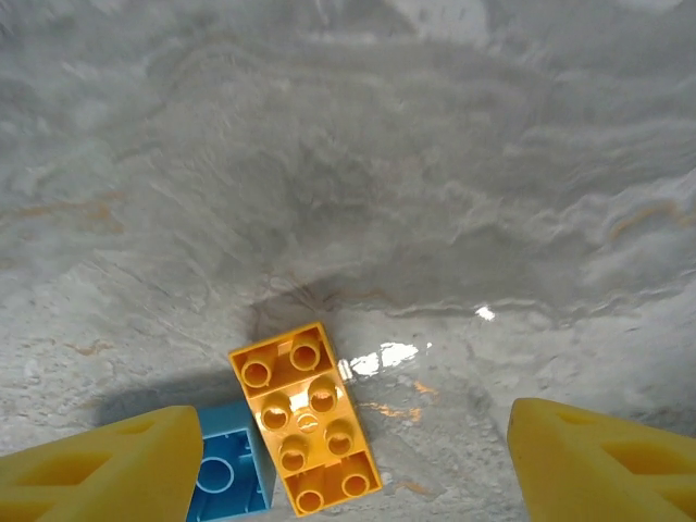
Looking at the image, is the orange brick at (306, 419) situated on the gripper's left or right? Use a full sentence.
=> To bring the tool in line with the orange brick at (306, 419), nudge it left.
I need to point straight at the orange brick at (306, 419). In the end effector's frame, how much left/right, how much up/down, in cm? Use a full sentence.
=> The in-plane displacement from the gripper axis to the orange brick at (306, 419) amounts to 1.5 cm to the left and 3.3 cm down.
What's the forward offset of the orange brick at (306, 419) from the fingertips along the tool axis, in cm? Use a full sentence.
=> Depth-wise, along the approach, the orange brick at (306, 419) lies in front of the fingers by 3.4 cm.
